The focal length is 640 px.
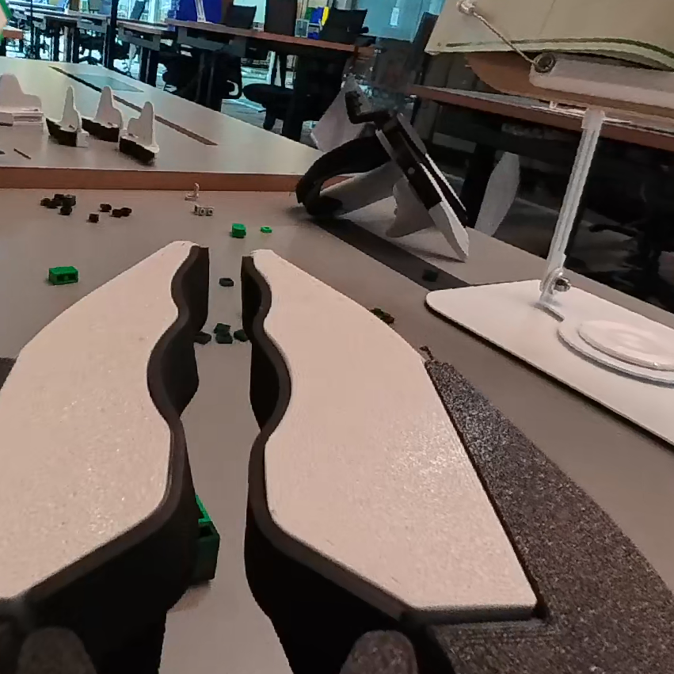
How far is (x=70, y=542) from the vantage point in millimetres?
66

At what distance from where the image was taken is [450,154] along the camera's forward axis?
4.699 metres

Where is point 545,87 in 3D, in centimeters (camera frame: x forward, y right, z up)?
(41.2, 12.2, 15.5)

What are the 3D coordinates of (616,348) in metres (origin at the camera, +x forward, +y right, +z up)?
(0.430, 0.165, -0.004)

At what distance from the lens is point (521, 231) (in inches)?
146.56

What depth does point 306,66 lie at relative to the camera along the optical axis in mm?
3388

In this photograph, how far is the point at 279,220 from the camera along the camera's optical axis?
1.971 feet

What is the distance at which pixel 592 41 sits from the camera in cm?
38.1

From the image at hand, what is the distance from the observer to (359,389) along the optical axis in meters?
0.092

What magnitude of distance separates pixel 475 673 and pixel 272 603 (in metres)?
0.024

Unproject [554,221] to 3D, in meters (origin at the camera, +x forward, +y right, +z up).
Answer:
(3.999, 1.218, 0.705)

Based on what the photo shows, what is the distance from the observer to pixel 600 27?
0.381m

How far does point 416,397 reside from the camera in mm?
92
